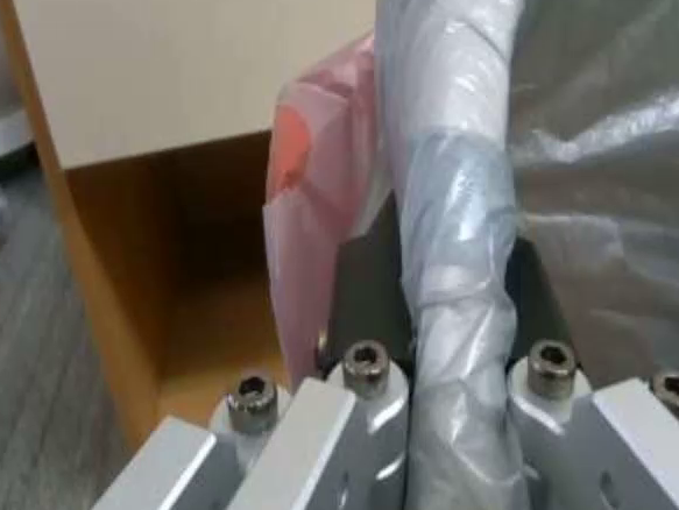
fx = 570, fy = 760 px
Between the surface at column 142, row 197 and the bag seen at column 317, row 170, what's the distance?
Answer: 43.1 cm
Next, the distance between the surface at column 568, row 171 and the surface at column 57, row 49.
Answer: 28.9 cm
Any idea how far the surface at column 564, row 73 is from the surface at column 500, row 40?
Answer: 5.0 cm
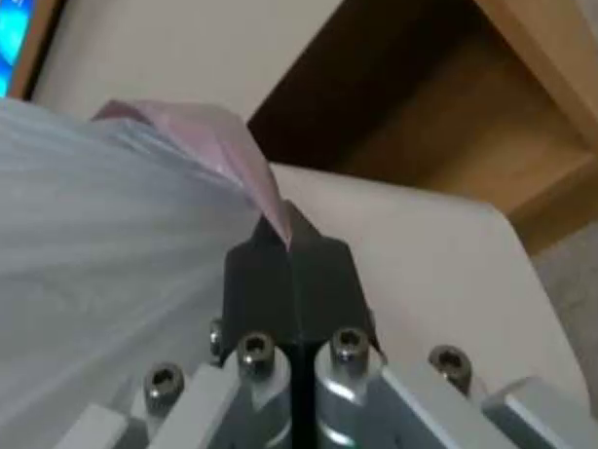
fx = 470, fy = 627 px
Between the surface at column 243, row 45 and the surface at column 358, row 358, what's the distance?
Answer: 28.5 cm
Next, the distance between the surface at column 292, row 280 and the surface at column 38, row 84.
Answer: 34.4 cm
Any idea how far the surface at column 344, row 361 is from the surface at column 197, row 32?
Answer: 28.8 cm
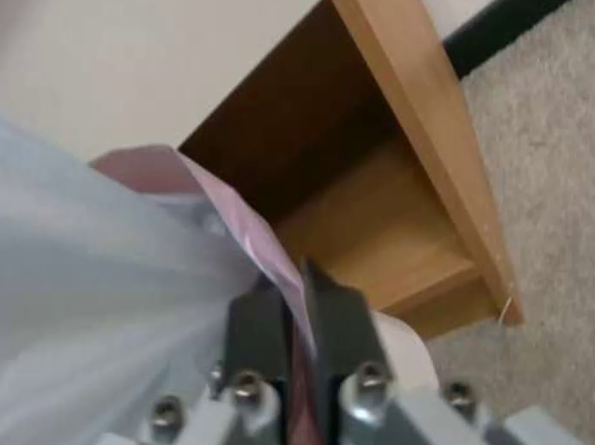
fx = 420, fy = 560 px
Between the surface at column 454, row 5 and the surface at column 69, row 50, what's the distance?
Answer: 52.0 cm
Next, the distance between the surface at column 83, row 43 and the surface at column 112, row 11.
Answer: 3.2 cm
Any idea how far the surface at column 254, row 13 is from the surface at column 565, row 416?
Answer: 34.0 cm
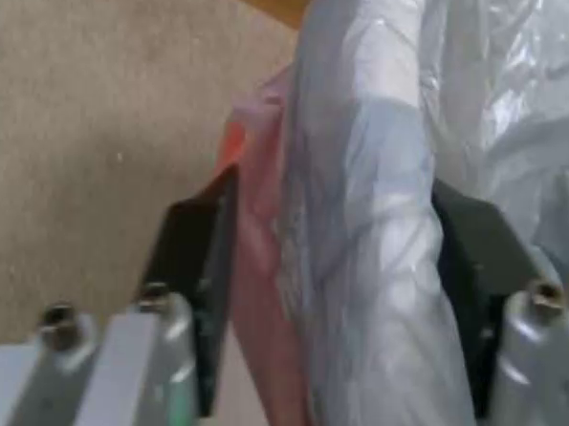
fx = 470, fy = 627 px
Between the surface at column 172, row 117 and the garbage bag seen at column 509, row 96, what's the distance?
Answer: 31.0 cm
Next, the distance between the surface at column 182, row 173 and the surface at column 34, row 51.
Answer: 13.5 cm
Any idea how far the surface at column 36, row 30 is from the surface at column 11, row 68?
Answer: 3.4 cm
